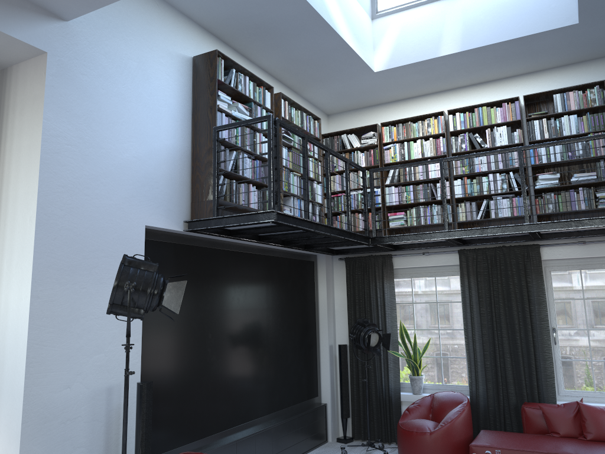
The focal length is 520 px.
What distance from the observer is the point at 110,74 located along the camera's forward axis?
13.6 ft

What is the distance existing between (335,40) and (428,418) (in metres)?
4.40

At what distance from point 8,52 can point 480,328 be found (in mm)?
5563

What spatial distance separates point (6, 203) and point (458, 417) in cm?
479

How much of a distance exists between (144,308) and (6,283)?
1.04 m

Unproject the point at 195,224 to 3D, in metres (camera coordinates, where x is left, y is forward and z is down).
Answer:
(0.95, 4.67, 0.17)

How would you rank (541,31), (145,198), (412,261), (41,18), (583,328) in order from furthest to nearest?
(412,261)
(583,328)
(541,31)
(145,198)
(41,18)

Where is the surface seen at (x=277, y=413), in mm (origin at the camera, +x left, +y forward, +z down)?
(278, 5943, 2354)

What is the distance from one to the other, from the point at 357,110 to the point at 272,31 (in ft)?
8.25

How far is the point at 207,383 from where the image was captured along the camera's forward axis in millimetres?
4936

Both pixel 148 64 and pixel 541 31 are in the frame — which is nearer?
pixel 148 64

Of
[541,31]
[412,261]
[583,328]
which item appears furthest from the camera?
[412,261]

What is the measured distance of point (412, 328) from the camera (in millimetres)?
6906

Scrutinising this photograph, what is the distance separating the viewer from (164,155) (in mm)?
4589

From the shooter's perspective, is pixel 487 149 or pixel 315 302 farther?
pixel 315 302

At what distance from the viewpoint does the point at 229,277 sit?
5425mm

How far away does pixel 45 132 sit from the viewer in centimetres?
357

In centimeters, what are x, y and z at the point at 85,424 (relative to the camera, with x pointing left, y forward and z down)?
(149, 360, 150)

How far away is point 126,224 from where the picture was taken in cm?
412

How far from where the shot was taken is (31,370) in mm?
3294

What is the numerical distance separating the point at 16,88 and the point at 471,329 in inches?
212

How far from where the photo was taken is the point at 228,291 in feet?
17.7

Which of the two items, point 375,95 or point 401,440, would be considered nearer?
point 401,440
